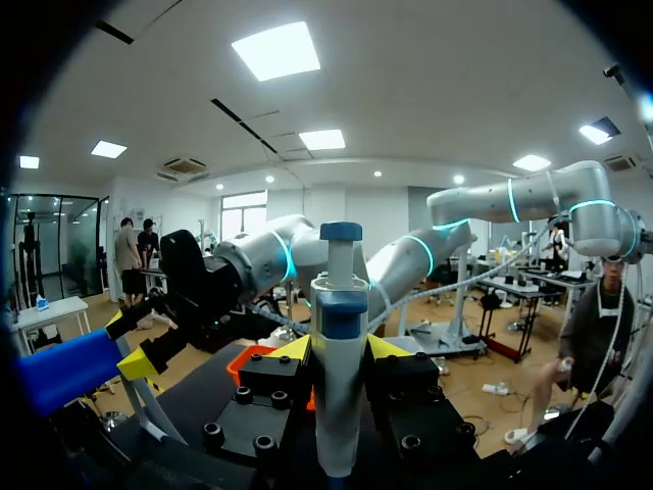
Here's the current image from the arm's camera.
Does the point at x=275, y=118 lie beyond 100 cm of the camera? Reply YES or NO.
YES
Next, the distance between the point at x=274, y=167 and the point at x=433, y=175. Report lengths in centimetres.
325 cm
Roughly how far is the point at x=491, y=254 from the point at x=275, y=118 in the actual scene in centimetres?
529 cm
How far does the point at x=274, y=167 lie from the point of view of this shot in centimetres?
378 cm
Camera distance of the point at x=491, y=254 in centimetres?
435 cm
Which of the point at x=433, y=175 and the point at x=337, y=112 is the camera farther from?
the point at x=433, y=175
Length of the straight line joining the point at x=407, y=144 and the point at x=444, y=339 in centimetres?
281 cm
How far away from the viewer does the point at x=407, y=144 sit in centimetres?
295 cm
